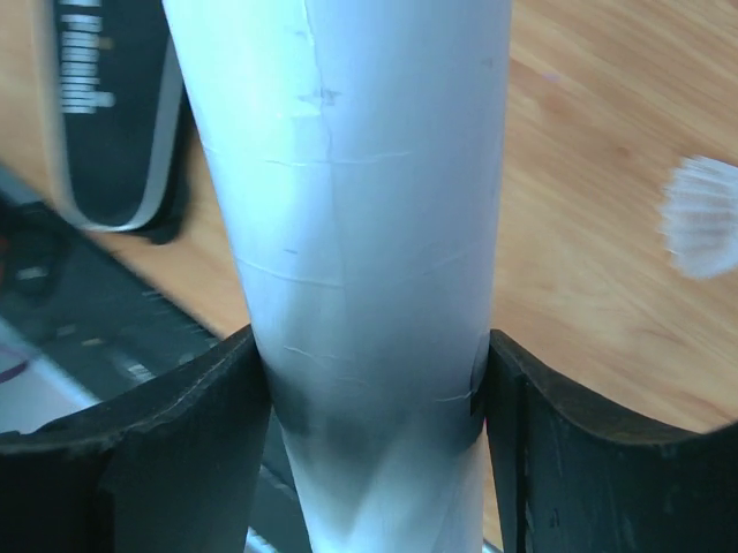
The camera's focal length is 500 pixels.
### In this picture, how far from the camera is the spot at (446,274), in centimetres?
Approx. 8.9 cm.

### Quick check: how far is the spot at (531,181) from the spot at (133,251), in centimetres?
Approx. 30.6 cm.

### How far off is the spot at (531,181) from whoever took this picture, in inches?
Approx. 11.7 in.

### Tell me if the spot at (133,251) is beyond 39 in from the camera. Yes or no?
No.

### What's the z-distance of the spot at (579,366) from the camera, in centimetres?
Approx. 30.3 cm.

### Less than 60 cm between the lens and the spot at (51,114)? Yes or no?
Yes.

